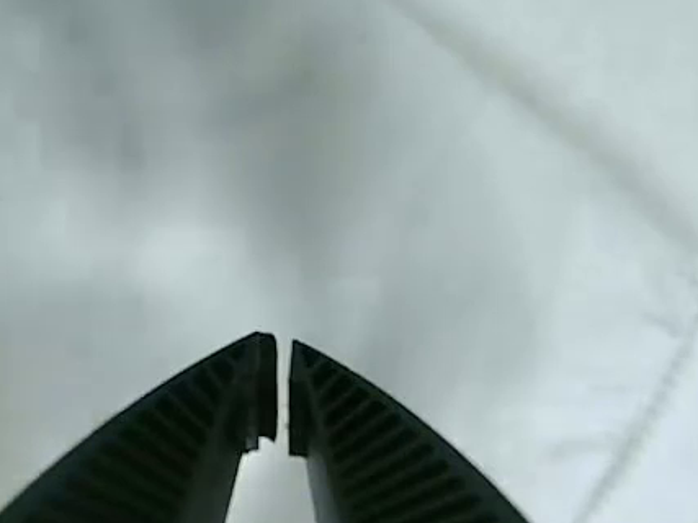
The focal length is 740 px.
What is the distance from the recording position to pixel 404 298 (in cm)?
16.4

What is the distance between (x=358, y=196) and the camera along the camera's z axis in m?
0.159

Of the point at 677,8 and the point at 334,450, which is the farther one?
the point at 677,8

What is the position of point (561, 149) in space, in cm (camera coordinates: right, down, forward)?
(4.6, -2.4, 16.2)

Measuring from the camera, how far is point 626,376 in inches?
6.79

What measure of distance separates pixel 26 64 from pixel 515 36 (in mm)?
101

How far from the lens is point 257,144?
155 millimetres

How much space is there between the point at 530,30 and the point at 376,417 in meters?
0.092

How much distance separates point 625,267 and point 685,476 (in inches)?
2.09

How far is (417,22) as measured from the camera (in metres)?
0.154

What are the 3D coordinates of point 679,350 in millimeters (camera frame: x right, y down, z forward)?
(75, 20, 172)

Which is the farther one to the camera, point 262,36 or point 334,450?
point 262,36

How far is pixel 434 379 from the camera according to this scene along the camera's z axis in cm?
16.8

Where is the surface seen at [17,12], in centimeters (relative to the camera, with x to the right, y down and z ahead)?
(-6.6, -5.0, 14.4)

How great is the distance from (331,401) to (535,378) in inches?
2.78

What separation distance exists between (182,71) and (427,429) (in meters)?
0.089

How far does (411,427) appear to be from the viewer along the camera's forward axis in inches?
4.25

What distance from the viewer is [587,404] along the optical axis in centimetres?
17.3

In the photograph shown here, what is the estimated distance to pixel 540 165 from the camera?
0.532ft

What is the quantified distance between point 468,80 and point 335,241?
1.74 inches
